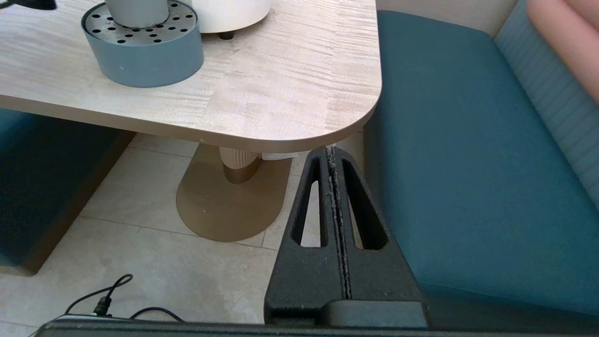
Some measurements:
Camera distance of the spot at [506, 194]? [cm] Number only.
71.9

What's the distance from my viewpoint to the spot at [224, 164]? [cm] Number only.
111.1

between the blue bench seat near [468, 164] and the spot at [149, 190] which is further from camera
spot at [149, 190]

The spot at [248, 32] nearer to the lens than the spot at [190, 76]? Return a boolean.
false

What is the depth value of the spot at [19, 180]? [cm] Number only.
73.7

How much distance lies between the blue bench seat near [468, 164] and the spot at [248, 32], point to point? [cm] Number only.
62.9

